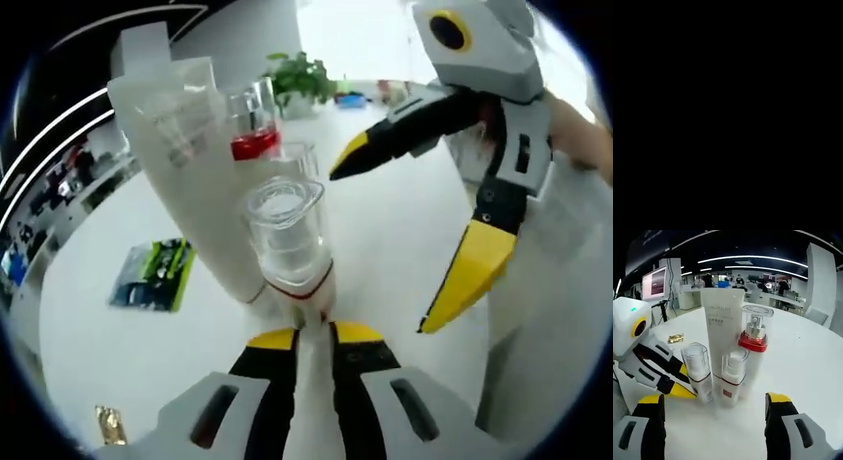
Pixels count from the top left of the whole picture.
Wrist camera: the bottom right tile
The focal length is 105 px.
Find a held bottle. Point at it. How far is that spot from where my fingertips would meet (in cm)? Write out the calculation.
Where the fingertips would meet: pixel (723, 391), depth: about 12.8 cm
Held bottle: pixel (698, 373), depth: about 12.7 cm
Ahead = object depth - fingertip depth = 12.7 - 12.8 = -0.1 cm
Right of the fingertips: about -3.2 cm
Down from the fingertips: about -2.4 cm
Straight-line distance = sqrt(ahead^2 + right^2 + down^2) = sqrt((-0.1)^2 + (-3.2)^2 + (-2.4)^2) = 4.0 cm
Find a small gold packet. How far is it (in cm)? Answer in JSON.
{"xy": [675, 339], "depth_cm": 39.6}
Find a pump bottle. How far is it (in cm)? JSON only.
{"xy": [754, 348], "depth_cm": 11.9}
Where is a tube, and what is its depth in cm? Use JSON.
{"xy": [723, 324], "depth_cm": 13.7}
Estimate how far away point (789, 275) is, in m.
2.97
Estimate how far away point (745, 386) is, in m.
0.16
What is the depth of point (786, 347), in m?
0.33
